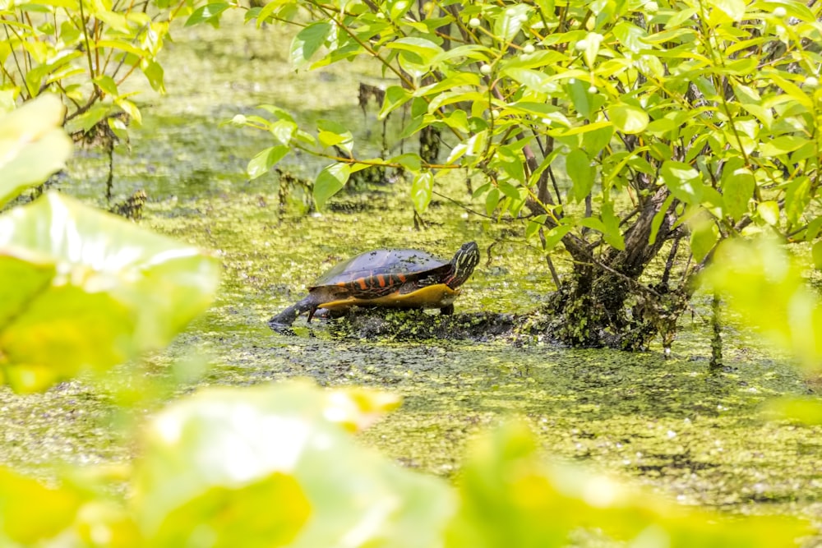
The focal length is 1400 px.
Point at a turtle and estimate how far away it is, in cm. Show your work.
Position in the image: (386, 283)
Endpoints: (268, 320), (478, 261)
Apparent size = sqrt((478 - 268)^2 + (320 - 261)^2) = 218 px
True size ≈ 21.3 cm
Distance = focal length * true size / apparent size = 1400 * 21.3 / 218 = 136.8 cm
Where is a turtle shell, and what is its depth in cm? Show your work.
Position in the image: (381, 270)
Endpoints: (309, 288), (447, 262)
Apparent size = sqrt((447 - 309)^2 + (288 - 262)^2) = 140 px
True size ≈ 13.7 cm
Distance = focal length * true size / apparent size = 1400 * 13.7 / 140 = 137.0 cm
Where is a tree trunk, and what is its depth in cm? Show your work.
Position in the image: (619, 290)
Endpoints: (578, 346), (675, 203)
Apparent size = sqrt((675 - 578)^2 + (346 - 203)^2) = 173 px
True size ≈ 15.3 cm
Distance = focal length * true size / apparent size = 1400 * 15.3 / 173 = 123.8 cm
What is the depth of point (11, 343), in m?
0.58
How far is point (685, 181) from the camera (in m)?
0.94
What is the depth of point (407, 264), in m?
1.38
